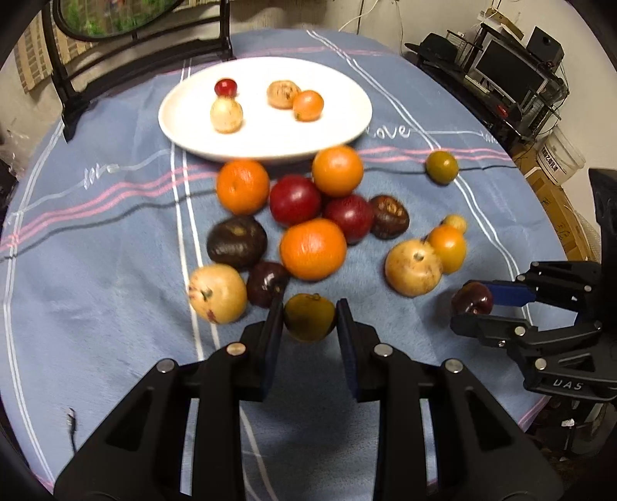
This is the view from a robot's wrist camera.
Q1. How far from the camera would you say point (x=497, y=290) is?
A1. about 12.7 centimeters

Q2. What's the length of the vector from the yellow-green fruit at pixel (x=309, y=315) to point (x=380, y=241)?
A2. about 11.3 centimeters

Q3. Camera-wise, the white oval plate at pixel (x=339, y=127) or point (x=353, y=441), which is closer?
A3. point (x=353, y=441)

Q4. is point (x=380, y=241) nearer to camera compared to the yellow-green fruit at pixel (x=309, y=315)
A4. no

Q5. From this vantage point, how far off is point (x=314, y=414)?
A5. about 12.9 centimeters

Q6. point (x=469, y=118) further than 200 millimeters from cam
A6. yes

